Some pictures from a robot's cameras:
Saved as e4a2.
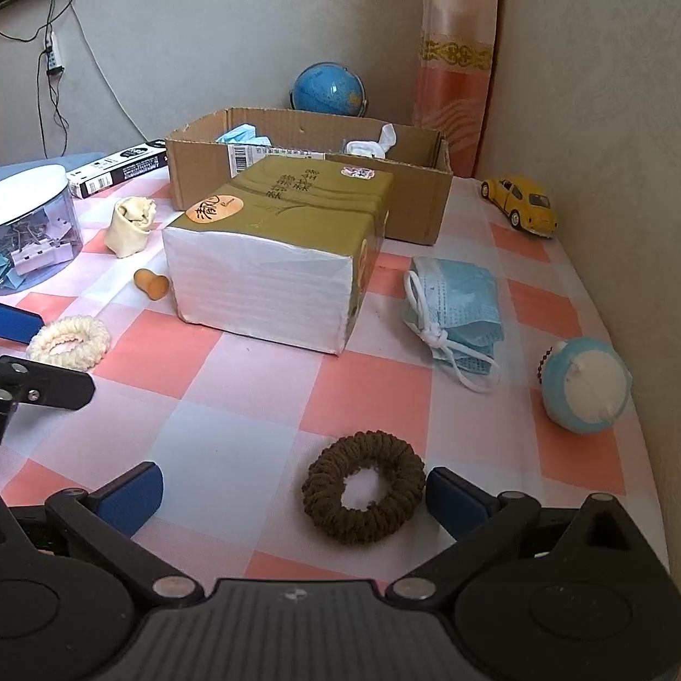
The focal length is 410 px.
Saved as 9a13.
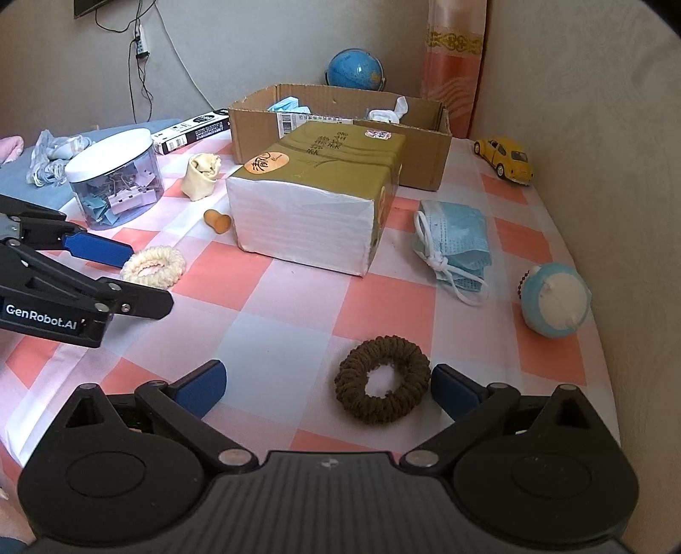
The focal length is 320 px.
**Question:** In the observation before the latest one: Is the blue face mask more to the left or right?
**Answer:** right

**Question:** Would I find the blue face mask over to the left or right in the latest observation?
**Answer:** right

